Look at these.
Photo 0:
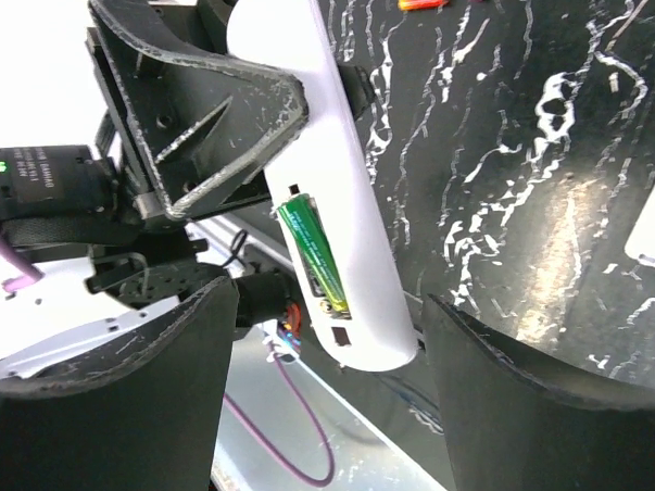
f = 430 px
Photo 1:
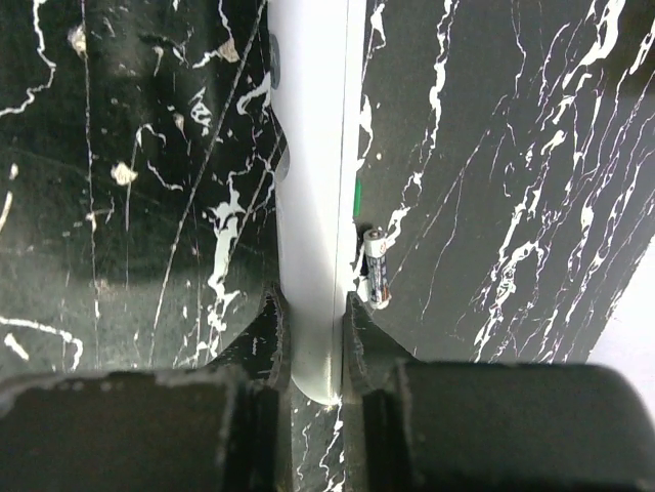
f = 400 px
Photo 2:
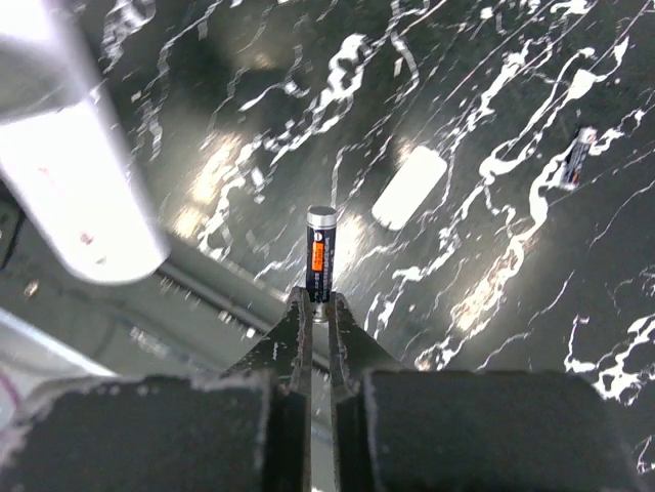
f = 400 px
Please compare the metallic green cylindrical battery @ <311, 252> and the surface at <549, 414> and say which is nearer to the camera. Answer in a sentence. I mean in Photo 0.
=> Of the metallic green cylindrical battery @ <311, 252> and the surface at <549, 414>, the shallower in depth is the surface at <549, 414>.
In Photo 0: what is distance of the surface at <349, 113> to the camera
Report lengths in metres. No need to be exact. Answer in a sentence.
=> Measured from the camera, the surface at <349, 113> is 0.14 m away.
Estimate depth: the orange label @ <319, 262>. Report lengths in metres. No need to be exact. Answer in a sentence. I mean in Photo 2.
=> The orange label @ <319, 262> appears at a camera distance of 0.14 m.
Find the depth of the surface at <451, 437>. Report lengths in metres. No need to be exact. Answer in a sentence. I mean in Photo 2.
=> The z-distance from the camera to the surface at <451, 437> is 0.03 m.
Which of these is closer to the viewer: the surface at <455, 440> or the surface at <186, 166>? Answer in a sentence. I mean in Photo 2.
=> When the surface at <455, 440> and the surface at <186, 166> are compared by distance to the camera, the closer is the surface at <455, 440>.
